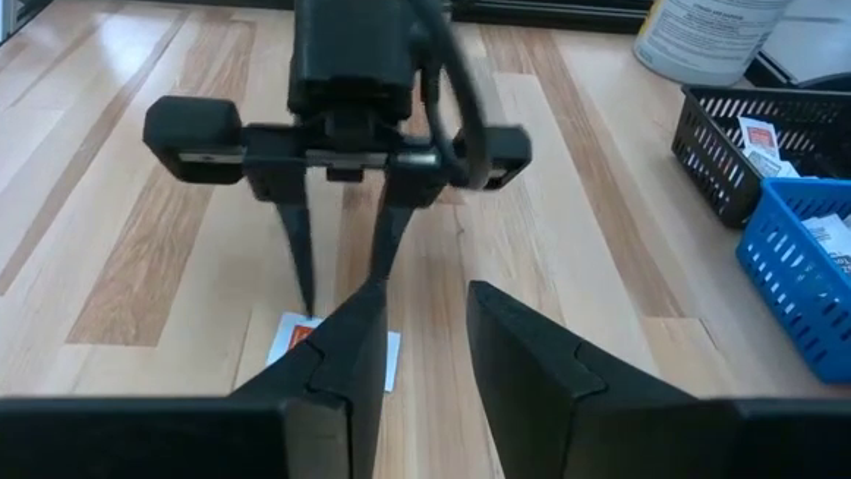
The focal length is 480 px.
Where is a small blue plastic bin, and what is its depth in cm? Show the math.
Location: (803, 286)
Opposite edges: (793, 179), (793, 340)
Size in pixels = 340 - 179 = 161 px
Real size ~ 9.3 cm
Distance = focal length * real size / size in pixels = 480 * 9.3 / 161 = 27.7 cm
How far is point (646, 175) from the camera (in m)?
0.364
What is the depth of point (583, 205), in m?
0.335
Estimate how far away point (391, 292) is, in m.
0.274
